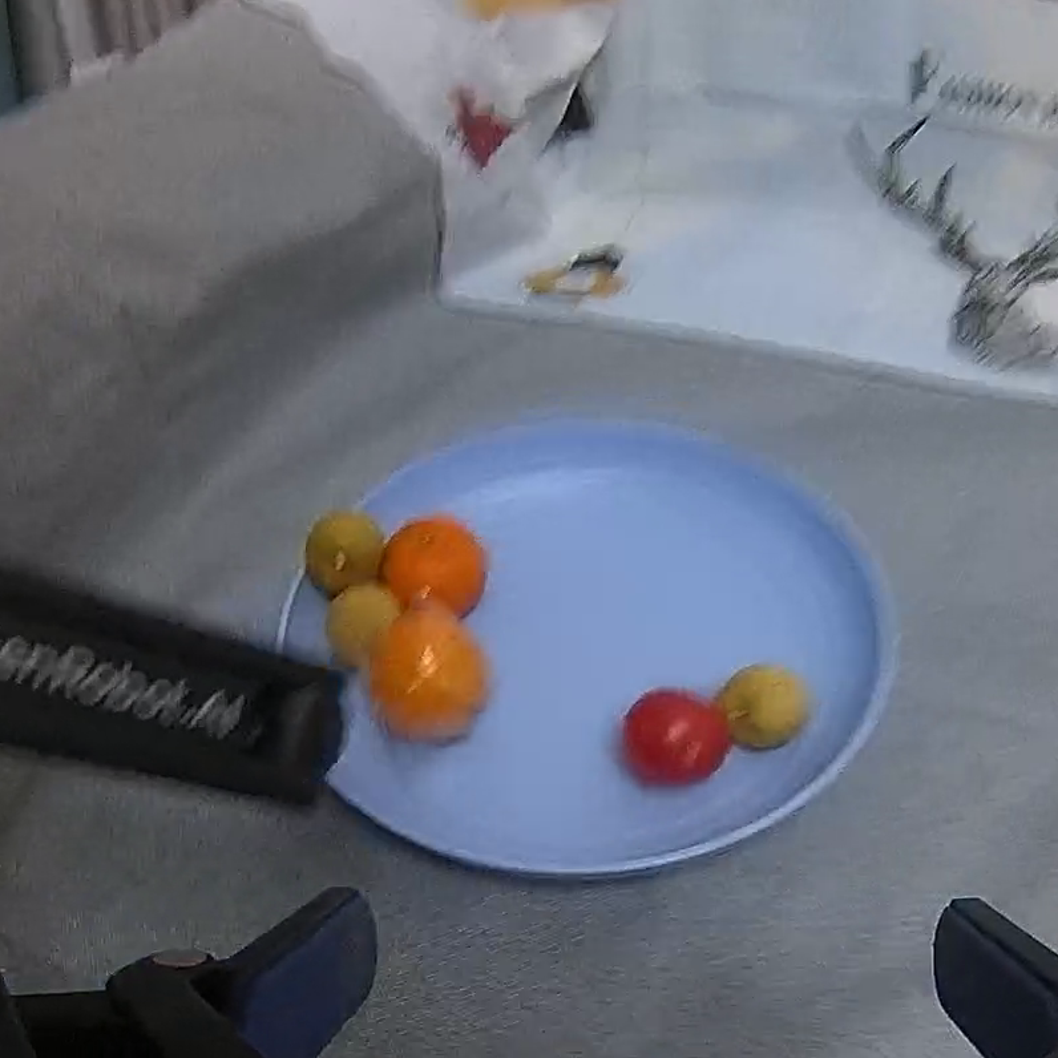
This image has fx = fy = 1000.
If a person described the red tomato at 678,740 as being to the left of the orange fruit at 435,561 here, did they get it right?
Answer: No.
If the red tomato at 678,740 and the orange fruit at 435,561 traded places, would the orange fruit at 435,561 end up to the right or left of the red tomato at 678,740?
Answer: Right.
